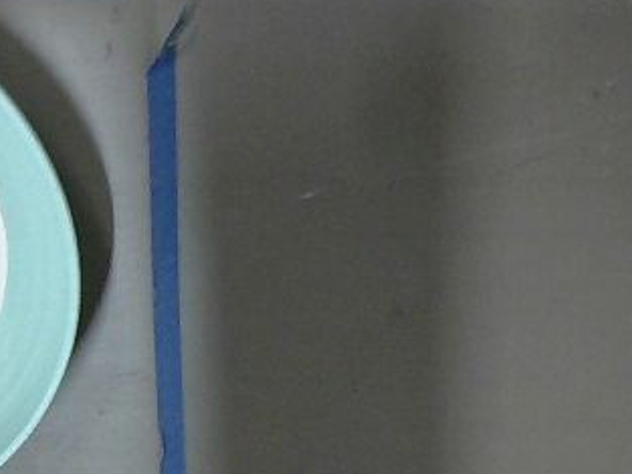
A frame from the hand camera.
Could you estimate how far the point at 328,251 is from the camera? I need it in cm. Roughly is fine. 35
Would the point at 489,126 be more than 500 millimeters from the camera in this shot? no
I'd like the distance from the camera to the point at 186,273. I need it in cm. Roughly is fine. 35
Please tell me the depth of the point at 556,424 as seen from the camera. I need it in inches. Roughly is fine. 15
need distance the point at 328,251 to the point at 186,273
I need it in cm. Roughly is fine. 5
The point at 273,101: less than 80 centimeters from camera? yes
